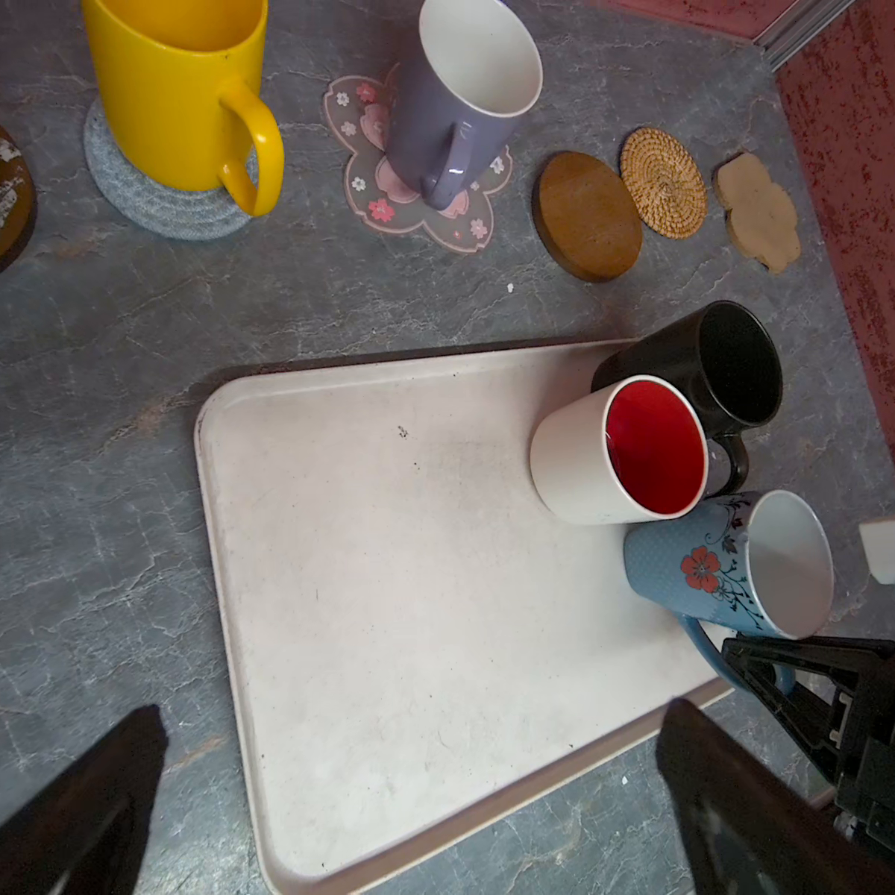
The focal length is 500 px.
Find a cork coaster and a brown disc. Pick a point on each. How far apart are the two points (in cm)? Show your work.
Cork coaster: at (759, 211), depth: about 53.4 cm
Brown disc: at (588, 213), depth: about 43.1 cm
Offset in the image plane: about 22.3 cm
Depth offset = 53.4 - 43.1 = 10.3 cm
Distance = sqrt(offset in the image plane^2 + depth offset^2) = sqrt(22.3^2 + 10.3^2) = 24.6 cm
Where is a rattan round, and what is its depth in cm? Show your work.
Pixel: (664, 183)
Edge pixels: (639, 128), (689, 237)
Size in pixels = sqrt((689 - 639)^2 + (237 - 128)^2) = 120 px
Actual size: about 11.0 cm
Distance = focal length * actual size / size in pixels = 500 * 11.0 / 120 = 45.8 cm
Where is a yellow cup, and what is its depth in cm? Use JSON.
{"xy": [174, 94], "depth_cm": 23.7}
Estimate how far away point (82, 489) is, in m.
0.27
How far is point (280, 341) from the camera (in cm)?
32.2
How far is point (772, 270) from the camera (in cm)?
53.1
